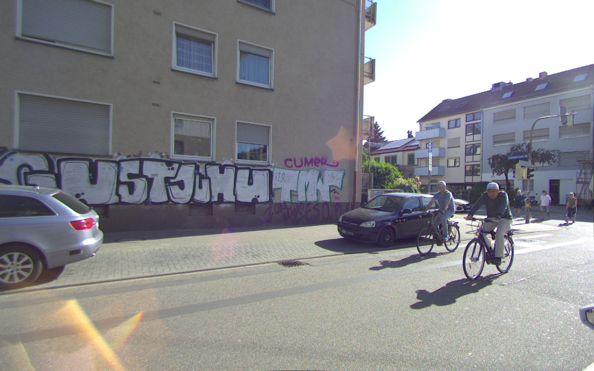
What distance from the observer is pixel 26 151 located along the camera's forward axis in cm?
785

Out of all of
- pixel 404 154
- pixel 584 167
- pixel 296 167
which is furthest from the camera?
pixel 404 154

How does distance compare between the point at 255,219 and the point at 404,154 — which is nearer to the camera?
the point at 255,219

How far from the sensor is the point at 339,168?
13.0 metres

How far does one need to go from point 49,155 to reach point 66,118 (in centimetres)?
104

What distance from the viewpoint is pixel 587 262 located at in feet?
21.7

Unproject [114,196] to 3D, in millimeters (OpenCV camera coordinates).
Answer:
(-5413, 235, 8908)

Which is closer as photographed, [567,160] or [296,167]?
[296,167]

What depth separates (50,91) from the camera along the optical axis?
26.6 ft

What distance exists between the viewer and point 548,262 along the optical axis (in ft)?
21.5

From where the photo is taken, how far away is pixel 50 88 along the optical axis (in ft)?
26.7

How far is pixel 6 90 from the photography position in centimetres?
764

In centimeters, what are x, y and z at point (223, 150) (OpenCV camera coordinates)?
(-260, -125, 1049)

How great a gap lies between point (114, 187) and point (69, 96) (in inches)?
103

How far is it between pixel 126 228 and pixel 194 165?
2719 mm

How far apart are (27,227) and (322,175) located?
951 cm

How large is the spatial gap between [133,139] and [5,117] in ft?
9.36

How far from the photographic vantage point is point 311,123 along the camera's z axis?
12.3m

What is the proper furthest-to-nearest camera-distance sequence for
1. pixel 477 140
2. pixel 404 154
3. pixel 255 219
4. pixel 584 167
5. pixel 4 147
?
pixel 404 154, pixel 477 140, pixel 584 167, pixel 255 219, pixel 4 147

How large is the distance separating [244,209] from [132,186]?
3661 mm

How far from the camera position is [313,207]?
490 inches

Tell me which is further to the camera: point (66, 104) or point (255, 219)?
point (255, 219)

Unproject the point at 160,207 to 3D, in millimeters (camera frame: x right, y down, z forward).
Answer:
(-4335, 596, 9521)
